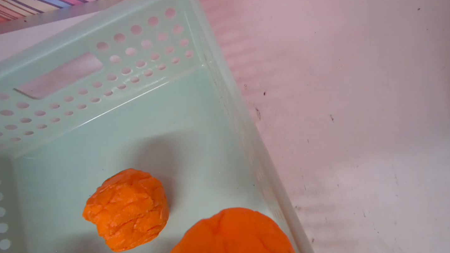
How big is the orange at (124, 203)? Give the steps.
Actual size ~ 5.8 cm
Opposite edges: (105, 180), (154, 237)
Apparent size = sqrt((154 - 105)**2 + (237 - 180)**2) = 75 px
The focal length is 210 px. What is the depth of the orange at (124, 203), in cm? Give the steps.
Distance from the camera = focal length * actual size / apparent size = 210 * 5.8 / 75 = 16.2 cm
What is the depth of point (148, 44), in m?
0.189
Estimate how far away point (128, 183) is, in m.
0.162
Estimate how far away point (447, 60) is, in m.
0.208
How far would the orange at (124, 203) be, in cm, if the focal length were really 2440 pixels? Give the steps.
Distance from the camera = focal length * actual size / apparent size = 2440 * 5.8 / 75 = 188.7 cm
